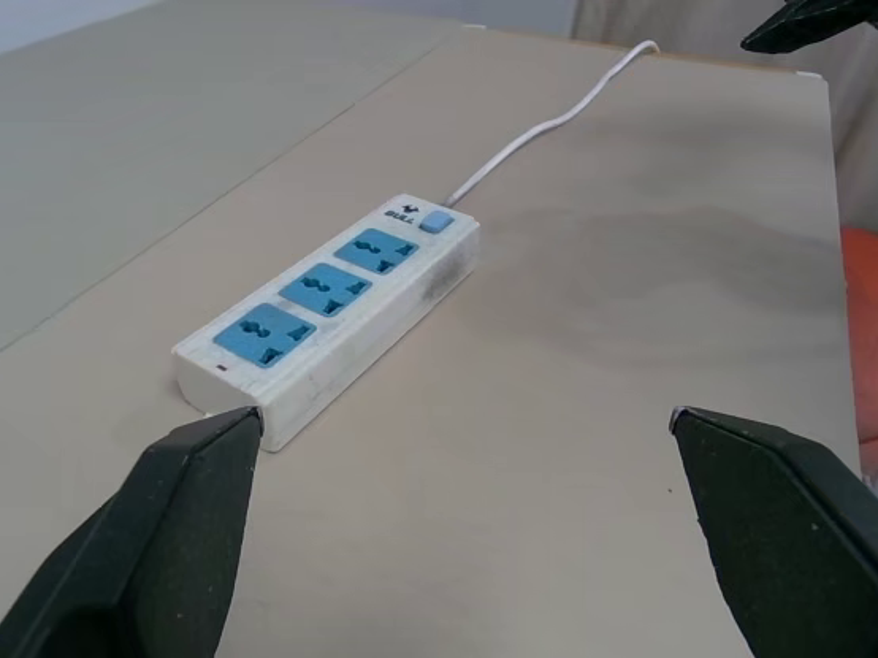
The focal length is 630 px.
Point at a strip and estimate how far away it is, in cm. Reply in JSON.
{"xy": [325, 317], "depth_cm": 28.1}
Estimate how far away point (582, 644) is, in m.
0.21
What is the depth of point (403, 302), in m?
0.31
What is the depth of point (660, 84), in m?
0.57
